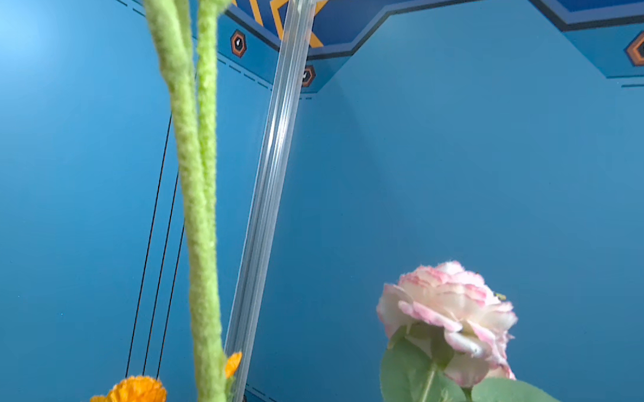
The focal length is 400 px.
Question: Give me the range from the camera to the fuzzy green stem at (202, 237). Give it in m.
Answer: That's 0.082 metres.

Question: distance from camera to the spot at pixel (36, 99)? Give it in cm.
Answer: Roughly 43.8 centimetres.

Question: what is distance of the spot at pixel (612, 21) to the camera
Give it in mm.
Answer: Estimated at 654 millimetres.

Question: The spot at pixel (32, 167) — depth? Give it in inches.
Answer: About 17.4 inches.

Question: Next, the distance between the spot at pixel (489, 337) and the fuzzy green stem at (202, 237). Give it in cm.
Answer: Just about 21.4 centimetres.

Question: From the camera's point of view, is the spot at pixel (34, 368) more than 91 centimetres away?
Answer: no

